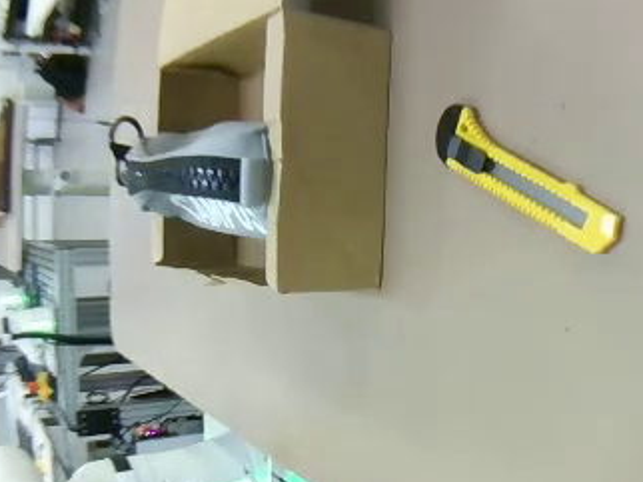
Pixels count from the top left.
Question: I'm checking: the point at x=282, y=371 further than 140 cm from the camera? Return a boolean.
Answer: False

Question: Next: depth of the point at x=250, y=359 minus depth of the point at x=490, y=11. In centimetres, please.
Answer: Approx. 27.7 cm

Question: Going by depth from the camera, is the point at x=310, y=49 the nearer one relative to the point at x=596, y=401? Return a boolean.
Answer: False

